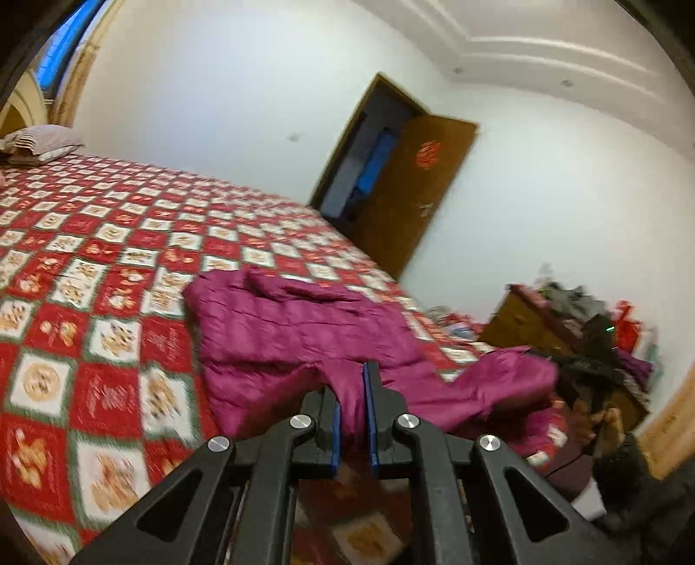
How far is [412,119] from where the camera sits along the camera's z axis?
7.857ft

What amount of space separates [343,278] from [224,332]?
0.50m

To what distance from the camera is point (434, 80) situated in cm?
210.2

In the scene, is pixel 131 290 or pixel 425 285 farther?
pixel 425 285

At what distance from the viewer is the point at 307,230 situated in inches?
39.59

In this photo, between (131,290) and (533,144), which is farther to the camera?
(533,144)

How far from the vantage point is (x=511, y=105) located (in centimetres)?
162.7

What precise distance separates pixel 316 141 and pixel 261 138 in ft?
1.60

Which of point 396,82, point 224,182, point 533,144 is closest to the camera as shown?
point 224,182

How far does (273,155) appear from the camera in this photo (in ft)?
6.35

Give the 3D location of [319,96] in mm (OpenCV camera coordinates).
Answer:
(-263, -1706, 1785)

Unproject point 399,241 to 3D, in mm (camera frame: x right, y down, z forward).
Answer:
(468, -534, 2470)

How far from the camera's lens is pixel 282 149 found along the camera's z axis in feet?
6.38

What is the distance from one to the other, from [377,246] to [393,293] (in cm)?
192.9

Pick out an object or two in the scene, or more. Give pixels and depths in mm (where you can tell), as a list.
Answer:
- cluttered dresser (560, 322): 1015 mm
- bed (87, 270)
- jacket (304, 335)
- brown door (413, 191): 2361 mm

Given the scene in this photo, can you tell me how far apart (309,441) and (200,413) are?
0.719 feet

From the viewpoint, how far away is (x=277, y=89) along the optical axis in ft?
5.21

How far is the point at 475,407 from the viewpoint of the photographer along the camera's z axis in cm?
11.8
